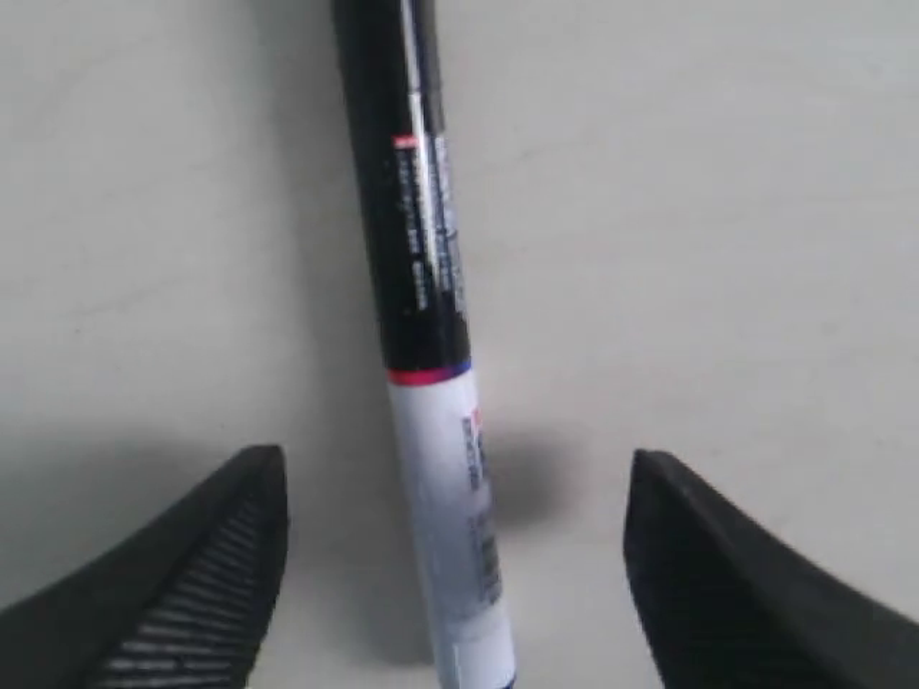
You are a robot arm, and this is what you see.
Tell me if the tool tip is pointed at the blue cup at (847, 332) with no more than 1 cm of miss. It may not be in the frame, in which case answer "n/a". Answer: n/a
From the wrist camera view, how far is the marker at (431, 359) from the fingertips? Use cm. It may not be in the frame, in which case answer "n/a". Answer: 2.7
